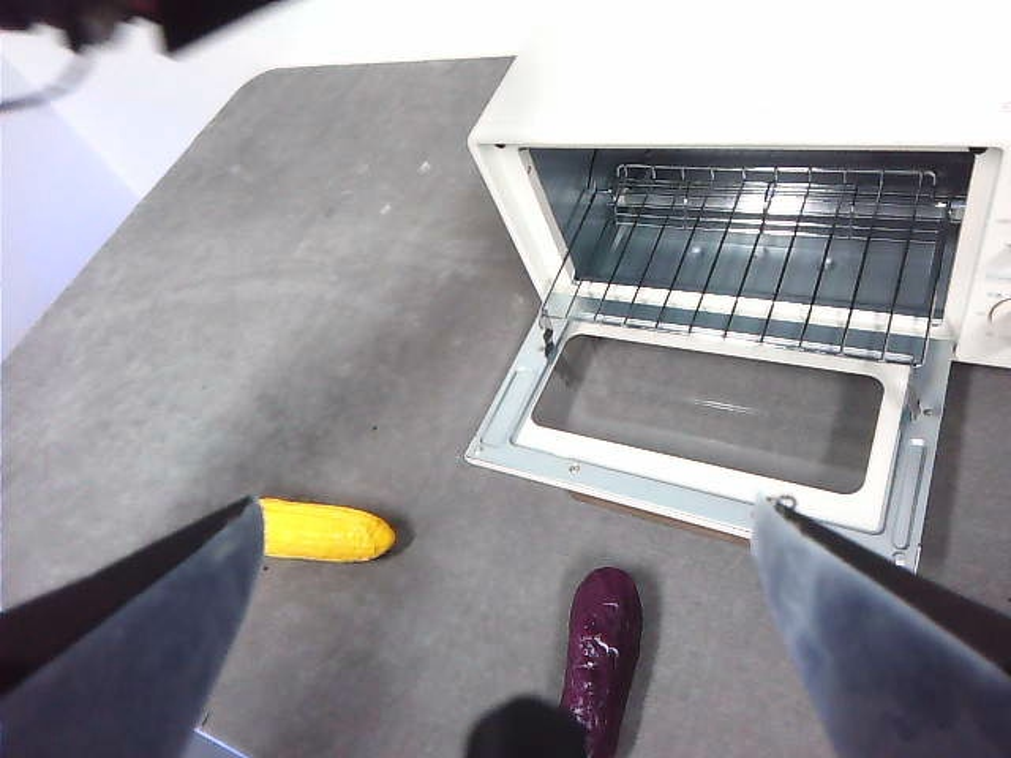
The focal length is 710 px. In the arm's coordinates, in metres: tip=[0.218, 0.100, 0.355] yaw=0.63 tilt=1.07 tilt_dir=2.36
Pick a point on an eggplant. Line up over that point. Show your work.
Eggplant: at (601, 640)
Where the gripper would land: below the image
Gap right in the image ≈ -0.031 m
Gap up in the image ≈ 0.078 m
Image right, in the arm's axes = (cos(yaw), sin(yaw)) = (cos(0.63), sin(0.63)) = (0.808, 0.589)
Image up, in the arm's axes = (-sin(yaw), cos(yaw)) = (-0.589, 0.808)
Move = gap right * image right + gap up * image up = -0.031 * (0.808, 0.589) + 0.078 * (-0.589, 0.808) = (-0.071, 0.045) m
Goal = tip + move = (0.218, 0.100) + (-0.071, 0.045) = (0.147, 0.145) m
Distance to move = sqrt((-0.071)^2 + 0.045^2) = 0.084 m
Already lined up (within 0.02 m)? 0.084 >= 0.02, so no
